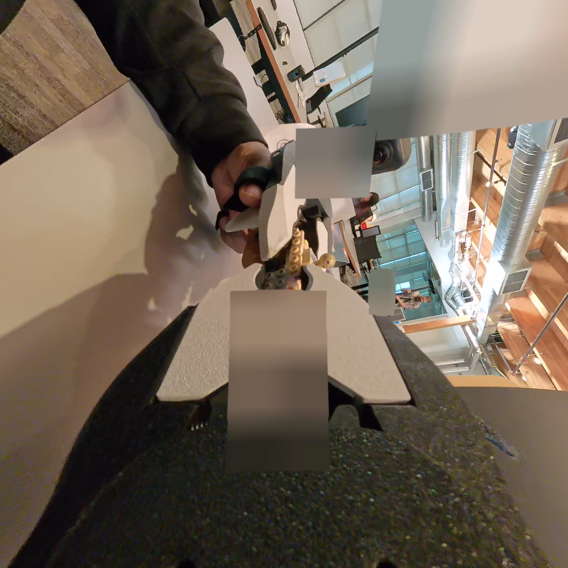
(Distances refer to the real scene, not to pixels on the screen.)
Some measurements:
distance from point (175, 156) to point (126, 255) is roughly 5.5 inches
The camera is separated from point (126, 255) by 7.0 inches.
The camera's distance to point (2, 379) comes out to 4.3 inches.
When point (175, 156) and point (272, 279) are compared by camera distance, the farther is point (175, 156).
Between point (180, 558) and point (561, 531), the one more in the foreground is point (180, 558).
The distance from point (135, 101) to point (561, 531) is 33.3 inches.
